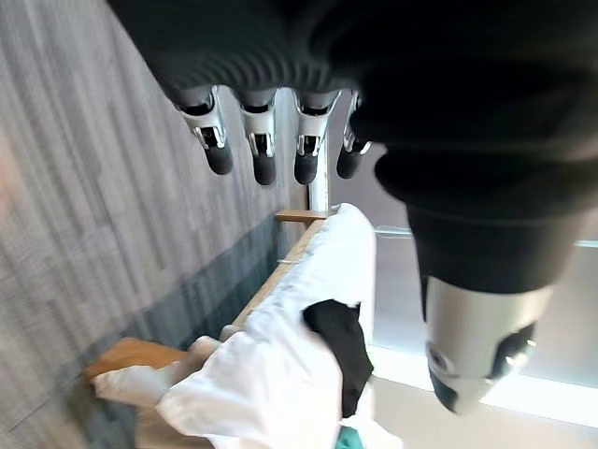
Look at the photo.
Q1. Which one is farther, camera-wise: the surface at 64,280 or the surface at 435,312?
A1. surface at 64,280

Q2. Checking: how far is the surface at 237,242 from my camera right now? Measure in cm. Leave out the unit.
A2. 133.2

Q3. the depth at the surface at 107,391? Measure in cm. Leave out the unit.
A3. 60.3

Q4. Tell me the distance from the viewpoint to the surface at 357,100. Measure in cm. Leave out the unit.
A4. 6.4

